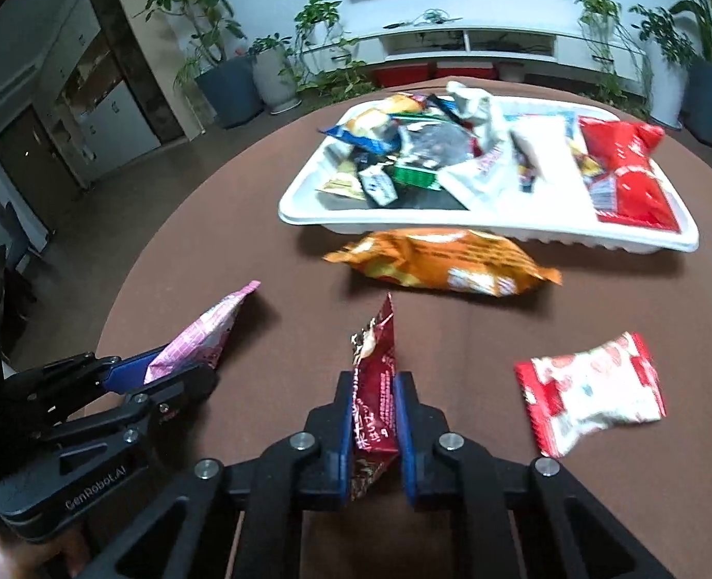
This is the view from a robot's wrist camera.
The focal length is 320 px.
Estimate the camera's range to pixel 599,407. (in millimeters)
95 millimeters.
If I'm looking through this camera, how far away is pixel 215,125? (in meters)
2.320 meters.
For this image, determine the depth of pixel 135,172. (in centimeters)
250.1 centimeters.
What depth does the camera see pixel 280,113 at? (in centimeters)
195.1 centimeters.
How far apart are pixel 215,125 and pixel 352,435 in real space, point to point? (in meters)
2.956 meters.
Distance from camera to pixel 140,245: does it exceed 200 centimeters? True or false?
False.
